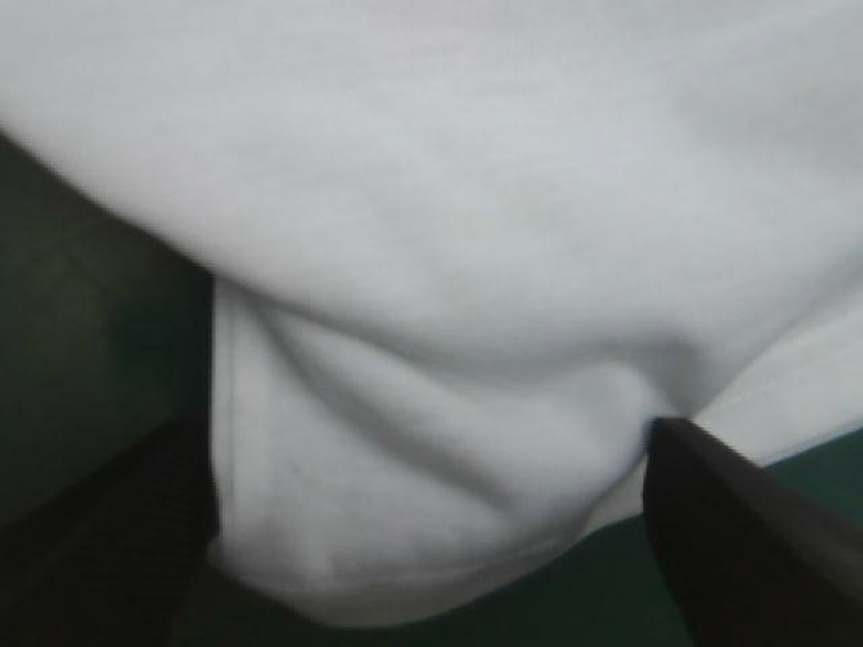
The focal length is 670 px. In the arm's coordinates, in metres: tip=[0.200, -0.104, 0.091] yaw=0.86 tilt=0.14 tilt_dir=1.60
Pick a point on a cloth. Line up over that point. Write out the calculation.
Cloth: at (502, 235)
Where the gripper would land: (434, 465)
Gap right in the picture ≈ 0.011 m
Gap up in the picture ≈ 0.042 m
Picture right, in the arm's axes = (cos(yaw), sin(yaw)) = (cos(0.86), sin(0.86)) = (0.652, 0.758)
Picture up, in the arm's axes = (-sin(yaw), cos(yaw)) = (-0.758, 0.652)
Move = gap right * picture right + gap up * picture up = 0.011 * (0.652, 0.758) + 0.042 * (-0.758, 0.652) = (-0.025, 0.036) m
Target = tip + move = (0.200, -0.104) + (-0.025, 0.036) = (0.175, -0.068) m
Distance to move = sqrt((-0.025)^2 + 0.036^2) = 0.044 m
Lined up before moving (within 0.02 m)? 0.044 >= 0.02, so no
